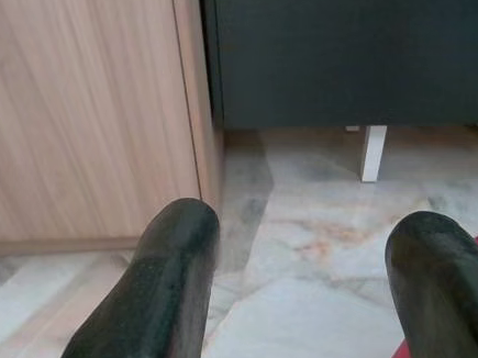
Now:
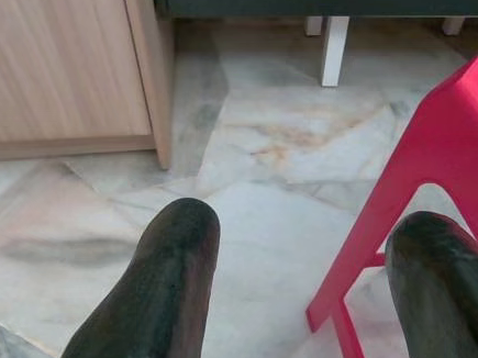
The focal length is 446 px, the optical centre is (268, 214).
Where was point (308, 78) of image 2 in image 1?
[348, 173]
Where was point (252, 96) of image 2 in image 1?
[296, 190]
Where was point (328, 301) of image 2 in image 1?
out of view
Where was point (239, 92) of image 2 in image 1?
[283, 187]
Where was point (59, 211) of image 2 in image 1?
hidden
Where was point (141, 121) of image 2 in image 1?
hidden
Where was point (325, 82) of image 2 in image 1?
[365, 178]
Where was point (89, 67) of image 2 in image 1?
[155, 178]
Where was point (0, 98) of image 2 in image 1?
[75, 203]
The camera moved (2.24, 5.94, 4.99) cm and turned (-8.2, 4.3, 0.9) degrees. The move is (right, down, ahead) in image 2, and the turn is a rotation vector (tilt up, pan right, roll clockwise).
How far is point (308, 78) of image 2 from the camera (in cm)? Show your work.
In image 1: (348, 173)
Lens distortion: small
Without the rotation = (348, 173) rotated by (8.2, -4.3, -0.9) degrees = (314, 107)
Shift in y = 107 - 78 = 29 px
Pixels from centre = 107 - 214 = -107 px
Depth = (focal length × move down - pixels from centre × move ahead) / shift = (446 × 5.94 - (-107) × 4.99) / 29 = (2649.24 - (-533.93)) / 29 = 3183.17 / 29 = 109.8 cm
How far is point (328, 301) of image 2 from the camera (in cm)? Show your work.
In image 1: out of view, so can't triangulate
Depth by eye ≈ 58.2 cm
